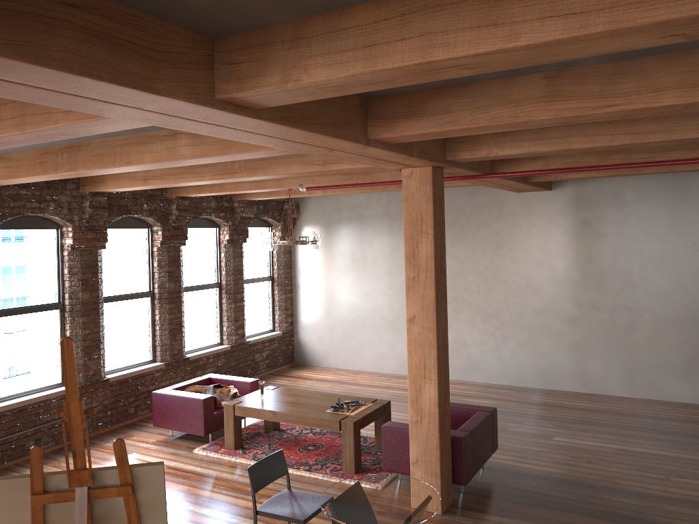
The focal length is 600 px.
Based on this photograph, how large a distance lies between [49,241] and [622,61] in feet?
22.4

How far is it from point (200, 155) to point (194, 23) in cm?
228

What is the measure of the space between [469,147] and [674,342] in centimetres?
543

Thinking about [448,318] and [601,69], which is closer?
[601,69]

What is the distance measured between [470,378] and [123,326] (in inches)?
217

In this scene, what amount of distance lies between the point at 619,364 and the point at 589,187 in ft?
8.69

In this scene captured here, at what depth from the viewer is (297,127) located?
129 inches

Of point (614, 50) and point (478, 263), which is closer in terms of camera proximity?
point (614, 50)

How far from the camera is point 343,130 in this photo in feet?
12.2

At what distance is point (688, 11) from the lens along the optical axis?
1.79 meters

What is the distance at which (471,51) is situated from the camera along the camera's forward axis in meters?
2.12

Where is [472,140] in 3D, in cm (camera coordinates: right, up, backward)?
(105, 80, -514)

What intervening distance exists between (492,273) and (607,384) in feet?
7.70

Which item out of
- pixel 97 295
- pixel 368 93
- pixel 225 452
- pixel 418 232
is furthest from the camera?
pixel 97 295

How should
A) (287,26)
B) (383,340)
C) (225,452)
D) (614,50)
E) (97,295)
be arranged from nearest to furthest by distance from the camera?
(614,50)
(287,26)
(225,452)
(97,295)
(383,340)

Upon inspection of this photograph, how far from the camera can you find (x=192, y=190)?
8.67 metres

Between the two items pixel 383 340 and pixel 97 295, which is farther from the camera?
pixel 383 340

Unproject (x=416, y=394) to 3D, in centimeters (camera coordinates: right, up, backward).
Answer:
(60, -144, -542)

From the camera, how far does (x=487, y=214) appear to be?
9835 millimetres

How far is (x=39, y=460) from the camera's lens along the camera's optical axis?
7.93 feet

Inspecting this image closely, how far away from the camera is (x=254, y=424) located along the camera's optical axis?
26.2ft

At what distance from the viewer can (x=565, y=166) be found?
20.2 ft

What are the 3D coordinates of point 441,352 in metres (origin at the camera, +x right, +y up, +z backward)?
(0.82, -1.06, -5.40)
